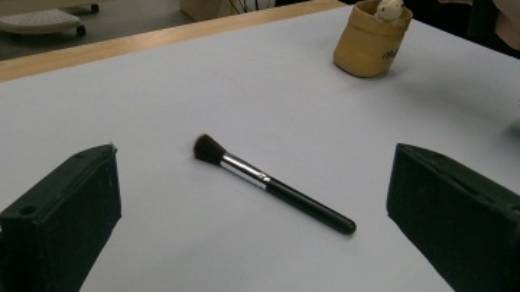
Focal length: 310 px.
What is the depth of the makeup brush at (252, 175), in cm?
25.1
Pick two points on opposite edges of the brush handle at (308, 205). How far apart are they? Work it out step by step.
Physical span ≈ 7.4 cm
Endpoints: (266, 183), (354, 230)
Span in pixels = sqrt((354 - 266)^2 + (230 - 183)^2) = 100 px
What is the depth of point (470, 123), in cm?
35.4
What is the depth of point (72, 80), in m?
0.37
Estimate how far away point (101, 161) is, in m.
0.08
